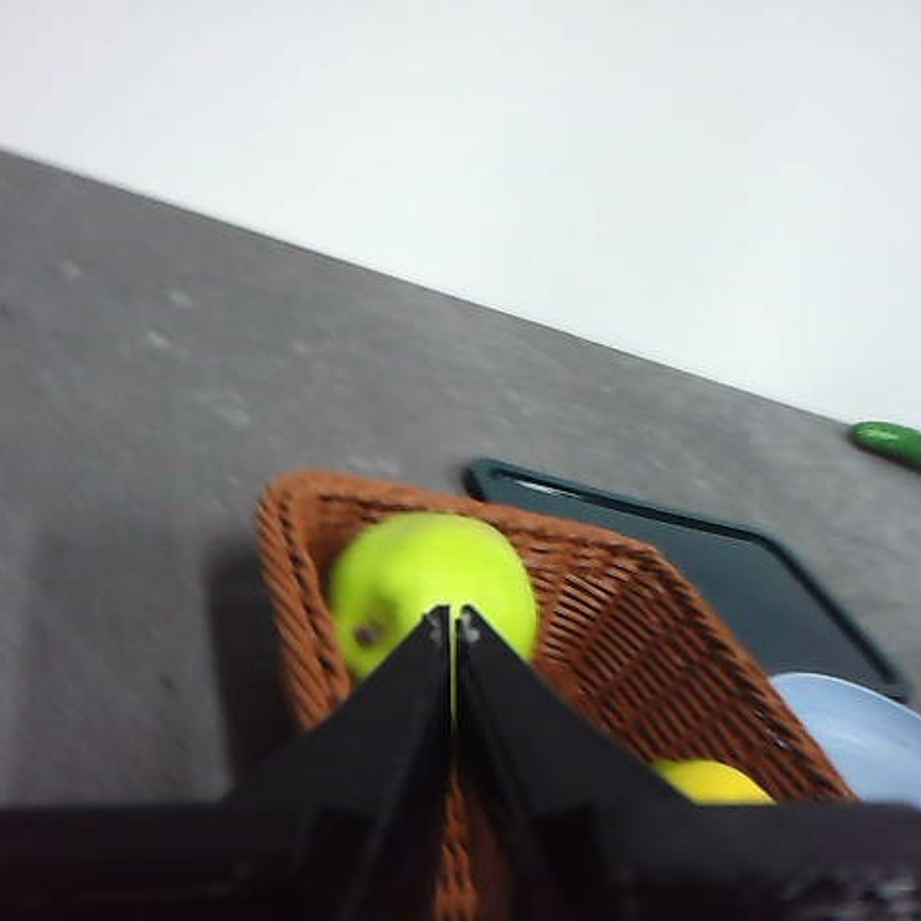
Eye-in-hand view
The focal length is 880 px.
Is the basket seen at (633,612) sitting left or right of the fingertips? right
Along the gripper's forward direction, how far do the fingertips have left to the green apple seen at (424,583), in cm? approx. 12.0 centimetres
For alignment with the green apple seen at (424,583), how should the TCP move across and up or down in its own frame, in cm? 0.9 centimetres left, 5.7 centimetres down
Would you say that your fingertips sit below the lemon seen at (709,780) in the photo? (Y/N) N
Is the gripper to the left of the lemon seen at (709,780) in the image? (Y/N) Y
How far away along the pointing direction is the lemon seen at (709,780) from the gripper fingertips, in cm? approx. 9.9 centimetres
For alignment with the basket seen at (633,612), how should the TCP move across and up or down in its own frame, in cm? 7.8 centimetres right, 12.4 centimetres down
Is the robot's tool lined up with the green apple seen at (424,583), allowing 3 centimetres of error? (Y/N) N
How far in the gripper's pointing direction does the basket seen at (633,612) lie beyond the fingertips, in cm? approx. 21.8 centimetres
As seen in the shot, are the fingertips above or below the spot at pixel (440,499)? below
